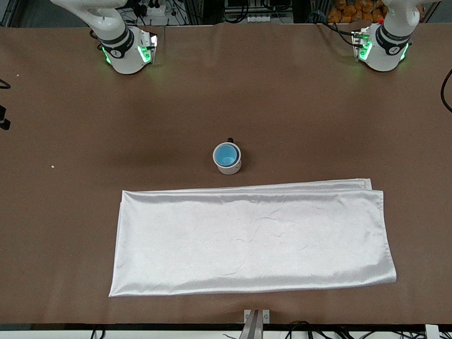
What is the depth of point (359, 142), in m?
1.155
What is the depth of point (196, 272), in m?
1.007
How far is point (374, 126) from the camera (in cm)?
117.7
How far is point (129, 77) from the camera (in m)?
1.271
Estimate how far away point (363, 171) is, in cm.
111.3
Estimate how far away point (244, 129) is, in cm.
118.4
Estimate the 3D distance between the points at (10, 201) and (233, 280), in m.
0.847
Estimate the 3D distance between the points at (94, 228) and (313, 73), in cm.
100.8
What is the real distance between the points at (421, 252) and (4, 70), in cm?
176.3
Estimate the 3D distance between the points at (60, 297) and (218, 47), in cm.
107.9
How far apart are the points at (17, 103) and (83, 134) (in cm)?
32.4
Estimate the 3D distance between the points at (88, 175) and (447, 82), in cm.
143.3
